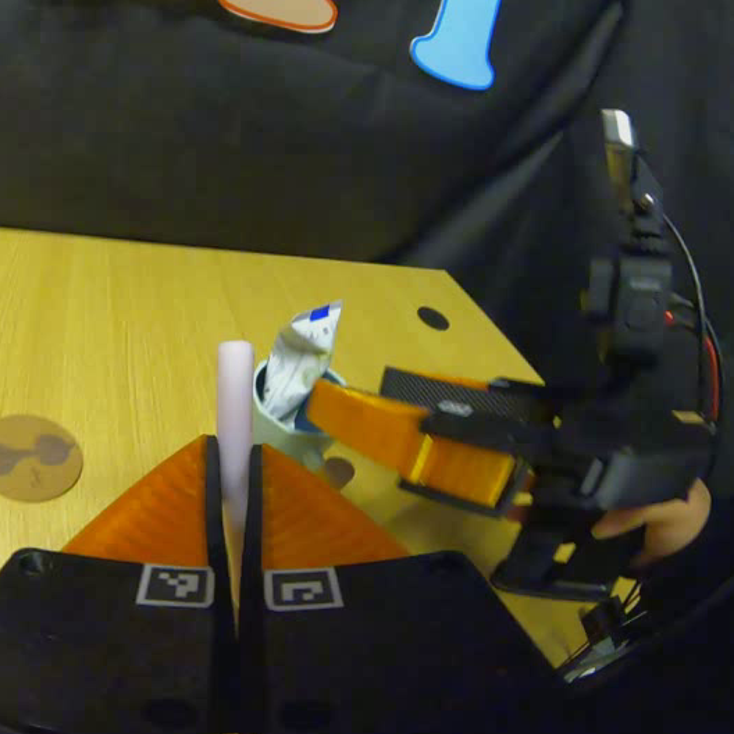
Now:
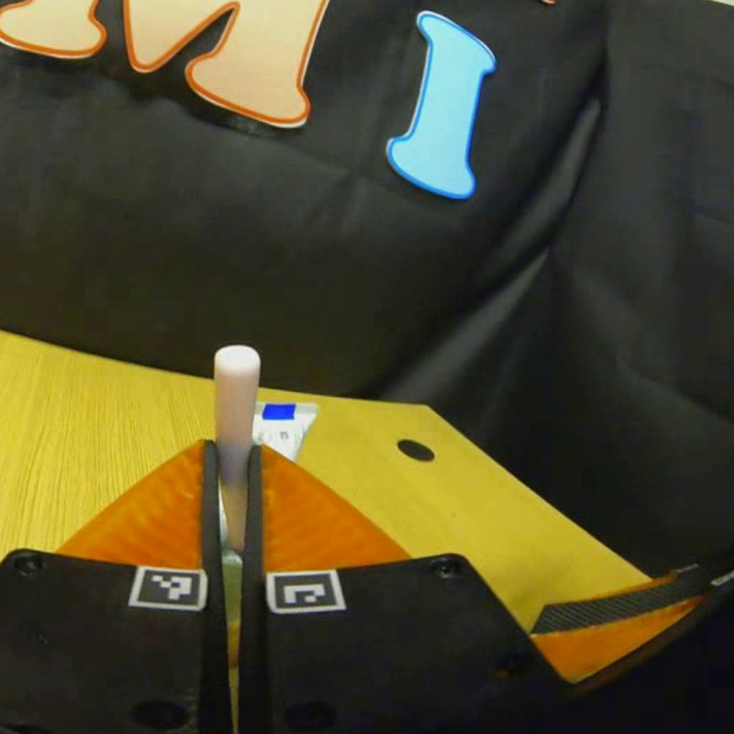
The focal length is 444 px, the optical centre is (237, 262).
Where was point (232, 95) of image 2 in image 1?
[262, 8]
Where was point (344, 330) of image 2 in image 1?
[370, 209]
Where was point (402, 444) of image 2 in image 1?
[422, 311]
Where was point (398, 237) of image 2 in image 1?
[420, 127]
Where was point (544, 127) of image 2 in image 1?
[564, 27]
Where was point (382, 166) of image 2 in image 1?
[407, 63]
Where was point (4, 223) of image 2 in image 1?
[59, 146]
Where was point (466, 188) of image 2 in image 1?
[486, 80]
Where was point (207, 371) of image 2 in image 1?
[251, 250]
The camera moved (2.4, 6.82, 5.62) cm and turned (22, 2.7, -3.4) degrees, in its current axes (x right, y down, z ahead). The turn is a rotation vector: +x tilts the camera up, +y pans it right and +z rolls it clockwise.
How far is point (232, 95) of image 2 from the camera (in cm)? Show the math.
In image 1: (262, 8)
Lens distortion: too large to triangulate
Depth ~ 45.4 cm
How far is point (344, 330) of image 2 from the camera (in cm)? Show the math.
In image 1: (370, 209)
Lens distortion: too large to triangulate
Depth ~ 60.9 cm
